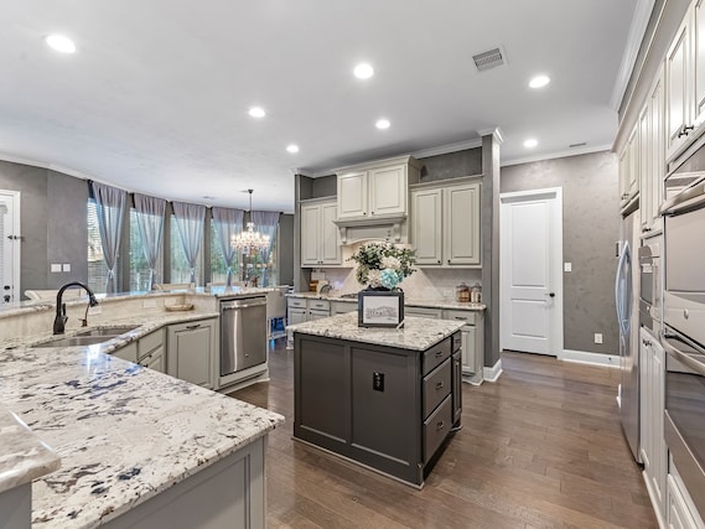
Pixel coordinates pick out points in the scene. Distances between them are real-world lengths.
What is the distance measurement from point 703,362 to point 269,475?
7.56 feet

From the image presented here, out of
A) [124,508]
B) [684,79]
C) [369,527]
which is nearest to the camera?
[124,508]

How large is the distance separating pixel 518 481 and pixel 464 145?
144 inches

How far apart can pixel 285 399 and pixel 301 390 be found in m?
1.05

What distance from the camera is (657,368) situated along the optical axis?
1.78m

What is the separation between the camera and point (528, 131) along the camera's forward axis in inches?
157

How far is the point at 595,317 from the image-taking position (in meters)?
4.46

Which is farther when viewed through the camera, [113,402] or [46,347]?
[46,347]

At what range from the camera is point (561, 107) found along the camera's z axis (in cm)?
337

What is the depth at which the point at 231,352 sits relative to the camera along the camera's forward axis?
3.67 m

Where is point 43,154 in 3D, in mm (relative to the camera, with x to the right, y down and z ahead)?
(-4157, -1487, 4613)

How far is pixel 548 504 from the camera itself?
77.7 inches

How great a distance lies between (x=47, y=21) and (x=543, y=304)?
5771 mm

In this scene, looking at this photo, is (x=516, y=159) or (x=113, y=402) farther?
(x=516, y=159)

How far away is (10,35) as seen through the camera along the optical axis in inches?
89.4

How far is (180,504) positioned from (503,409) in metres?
3.14

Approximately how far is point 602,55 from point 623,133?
64 cm

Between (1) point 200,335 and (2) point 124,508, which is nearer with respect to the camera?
(2) point 124,508

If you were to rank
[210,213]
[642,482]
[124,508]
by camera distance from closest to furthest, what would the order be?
1. [124,508]
2. [642,482]
3. [210,213]

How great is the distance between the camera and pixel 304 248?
5.65 m

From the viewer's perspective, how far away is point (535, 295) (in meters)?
4.93

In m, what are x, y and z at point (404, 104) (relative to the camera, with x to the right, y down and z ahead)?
(0.51, -1.55, 3.32)

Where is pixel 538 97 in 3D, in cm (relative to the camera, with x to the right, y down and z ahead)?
(173, -156, 318)
